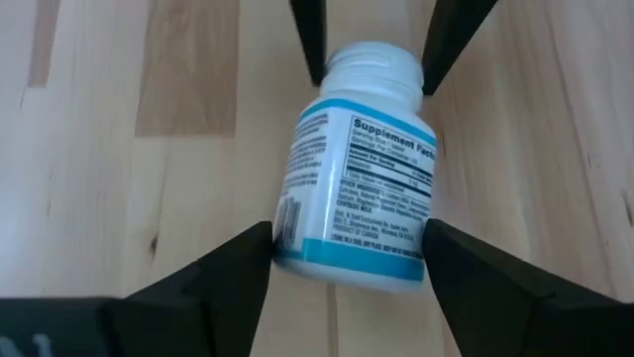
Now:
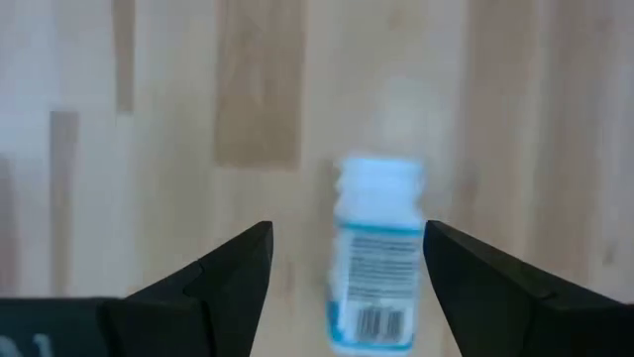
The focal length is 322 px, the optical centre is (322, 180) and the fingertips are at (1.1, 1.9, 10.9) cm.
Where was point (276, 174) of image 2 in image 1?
[208, 142]
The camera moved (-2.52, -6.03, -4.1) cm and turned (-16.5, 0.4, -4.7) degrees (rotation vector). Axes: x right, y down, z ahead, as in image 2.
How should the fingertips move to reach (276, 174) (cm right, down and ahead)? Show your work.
Same point in image 1: (208, 142)
Lens distortion: small
Corrected for the turn = (208, 142) rotated by (16.5, -0.4, 4.7) degrees = (203, 31)
Shift in y = 31 − 174 = -143 px
Pixels from centre = 31 − 180 = -149 px
Depth = (focal length × move down − pixels from centre × move ahead) / shift = (322 × (-6.03) − (-149) × (-4.1)) / (-143) = (-1941.66 − 610.9) / (-143) = -2552.56 / (-143) = 17.9 cm
Right of the camera = (x − centre x) × depth / focal length = (276 − 322) × 17.9 / 322 = -2.6 cm
Down from the camera = (y − centre y) × depth / focal length = (174 − 180) × 17.9 / 322 = -0.3 cm
Offset = (right, down, depth) − fingertips = (-2.6, -0.3, 17.9) − (1.1, 1.9, 10.9) = (-3.7, -2.2, 7.0) cm
Between the fingers? no
